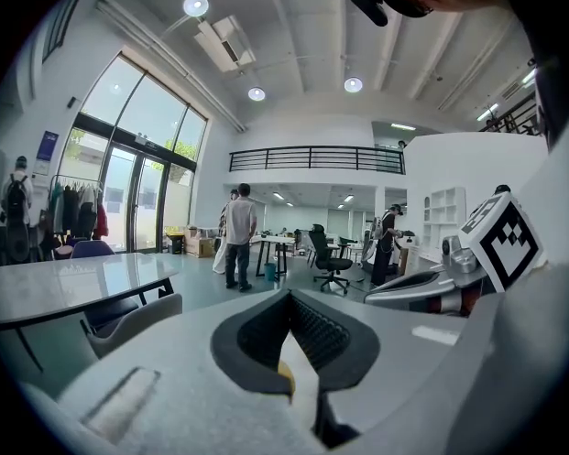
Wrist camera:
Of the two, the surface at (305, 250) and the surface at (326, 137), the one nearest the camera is the surface at (326, 137).
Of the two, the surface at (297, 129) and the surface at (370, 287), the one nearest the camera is the surface at (370, 287).
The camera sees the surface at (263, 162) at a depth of 4.5 m.
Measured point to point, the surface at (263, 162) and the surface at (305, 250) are 3.9 m apart.
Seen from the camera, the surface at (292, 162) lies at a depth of 4.2 m.
